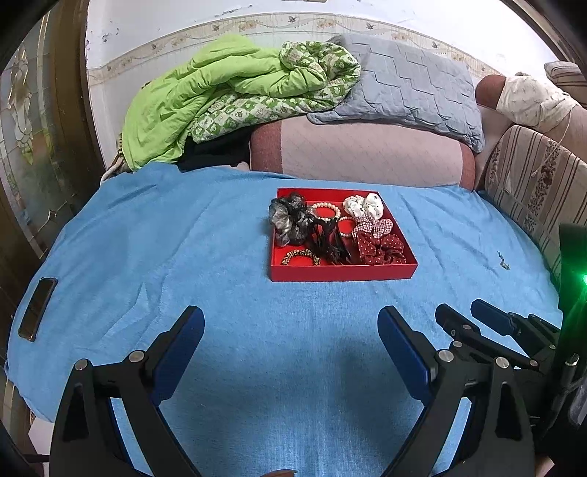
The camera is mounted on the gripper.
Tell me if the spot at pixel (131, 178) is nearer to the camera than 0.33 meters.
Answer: no
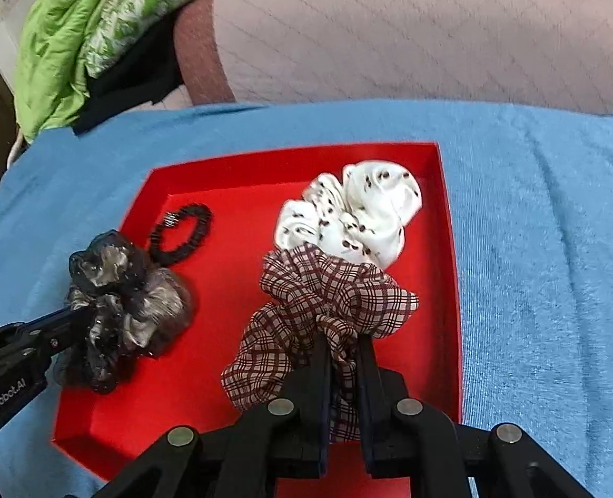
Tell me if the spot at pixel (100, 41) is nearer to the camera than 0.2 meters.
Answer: no
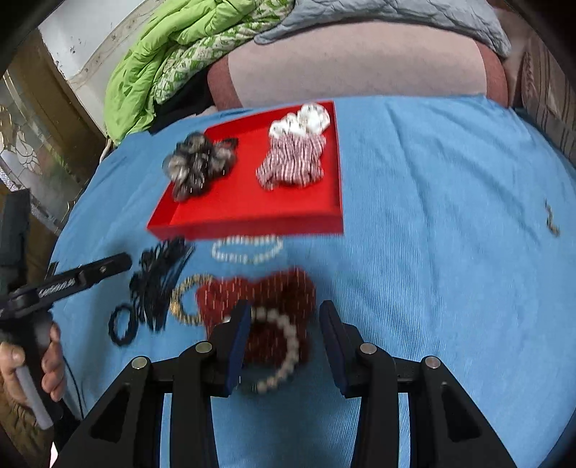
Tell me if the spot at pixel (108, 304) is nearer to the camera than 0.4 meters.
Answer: yes
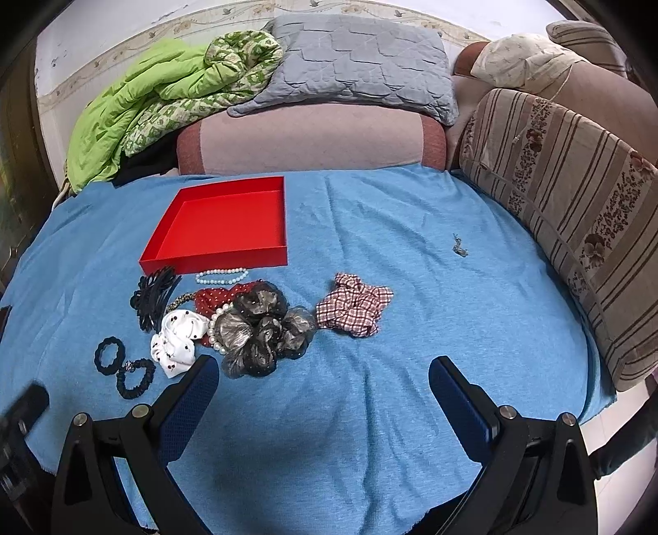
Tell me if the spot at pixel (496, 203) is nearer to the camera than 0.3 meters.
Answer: no
